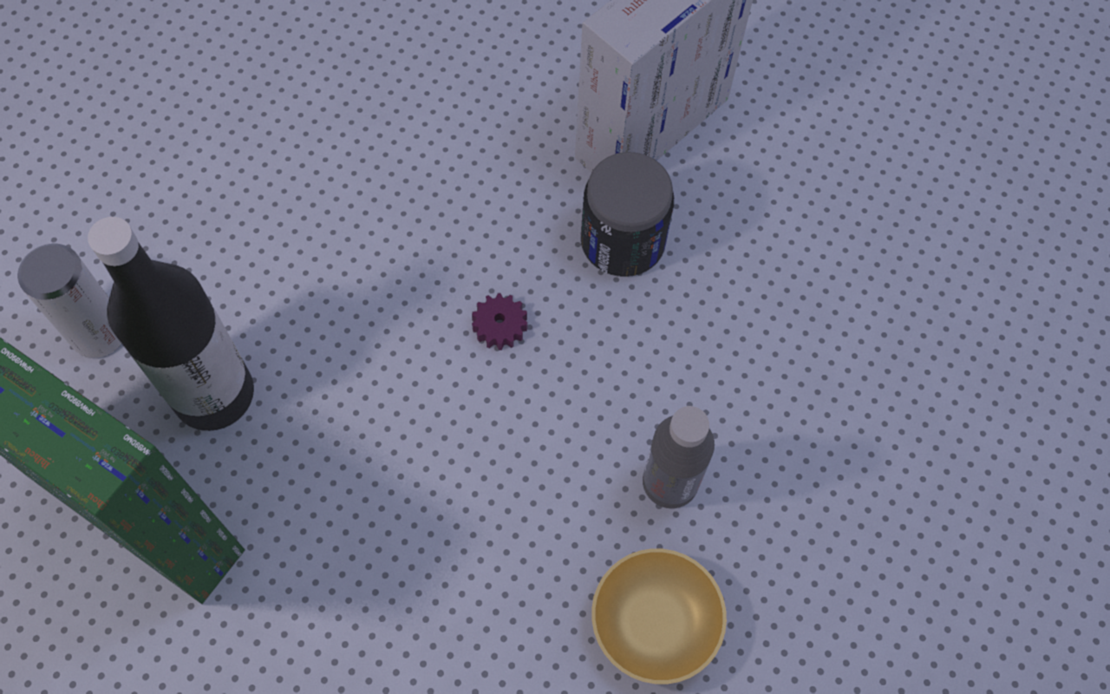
As the crow flies, the spot at (x=611, y=168) to the box at (x=654, y=73) is 9.5 centimetres.
The can at (x=68, y=298) and the bottle at (x=678, y=458) sit about 52.8 centimetres from each other.
Seen from the camera, the can at (x=68, y=298) lies at a depth of 104.0 centimetres.
